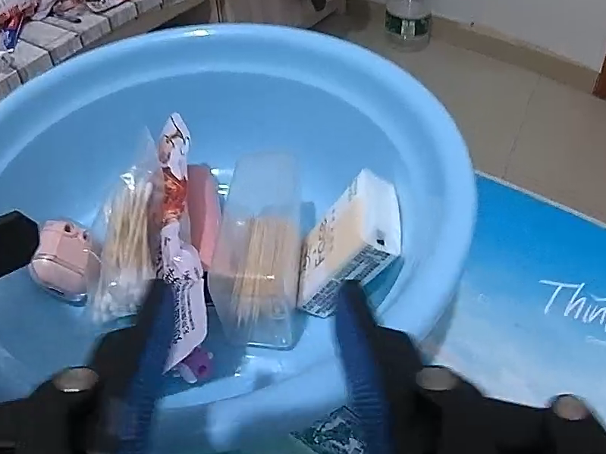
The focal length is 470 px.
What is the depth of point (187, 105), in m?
0.291
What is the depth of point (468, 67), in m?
1.375
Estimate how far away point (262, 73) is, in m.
0.277
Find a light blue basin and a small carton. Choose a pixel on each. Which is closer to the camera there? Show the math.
Light blue basin: at (48, 153), depth ≈ 25.7 cm
Small carton: at (356, 242), depth ≈ 18.8 cm
Comparison: 18.8 < 25.7
Answer: small carton
